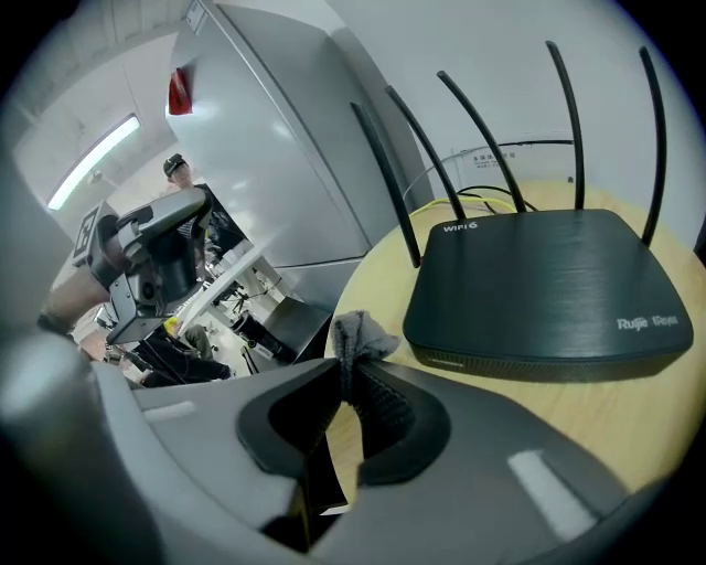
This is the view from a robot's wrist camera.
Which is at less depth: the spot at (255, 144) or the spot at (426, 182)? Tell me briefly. The spot at (255, 144), by the look of it.
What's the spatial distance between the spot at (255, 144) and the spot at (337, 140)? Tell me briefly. I get 17.6 cm.
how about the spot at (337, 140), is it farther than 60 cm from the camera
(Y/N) N
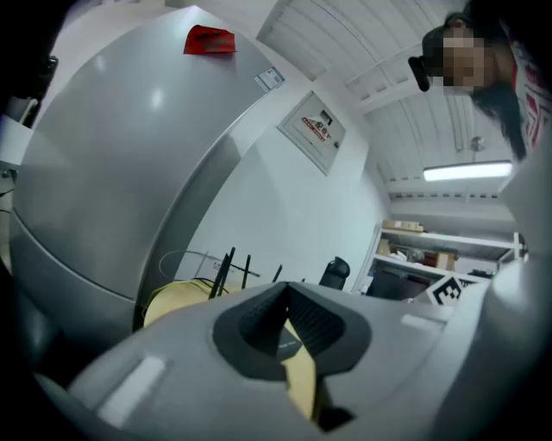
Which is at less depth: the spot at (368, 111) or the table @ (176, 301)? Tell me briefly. The table @ (176, 301), by the look of it.
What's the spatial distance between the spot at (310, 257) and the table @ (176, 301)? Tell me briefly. I get 71.1 cm.
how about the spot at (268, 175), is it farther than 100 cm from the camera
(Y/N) N
